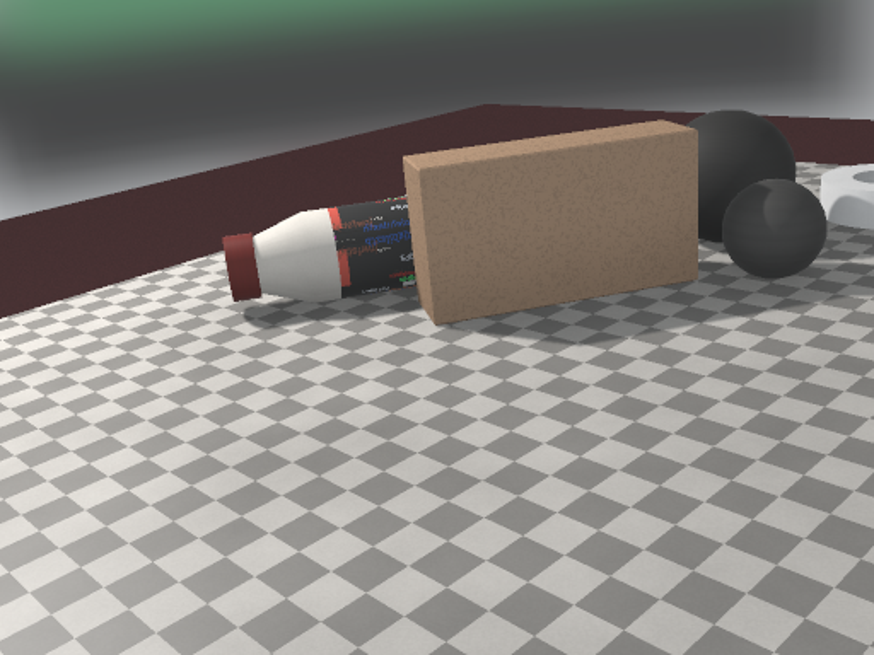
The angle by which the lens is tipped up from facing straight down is 69°.
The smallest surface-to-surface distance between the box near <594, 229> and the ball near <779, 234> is 0.4 in.
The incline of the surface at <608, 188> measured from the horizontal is 90°.
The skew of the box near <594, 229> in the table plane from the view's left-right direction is 13°.
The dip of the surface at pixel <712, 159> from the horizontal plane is 63°.
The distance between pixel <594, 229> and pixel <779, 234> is 2.9 in.
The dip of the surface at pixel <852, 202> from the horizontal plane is 90°.
